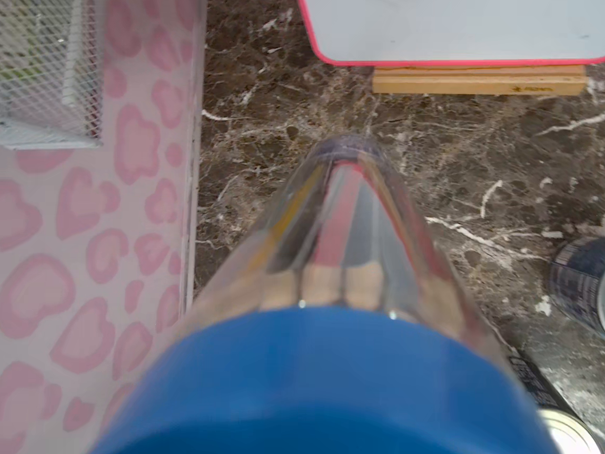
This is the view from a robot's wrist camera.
### the depth at the spot at 336,92?
Roughly 41.7 centimeters from the viewpoint.

### Depth of the spot at 285,1 from the viewer?
Close to 43.4 centimeters.

### Quick one: the spot at 134,345 or the spot at 29,41, which is farther out from the camera?
The spot at 134,345, I'd say.

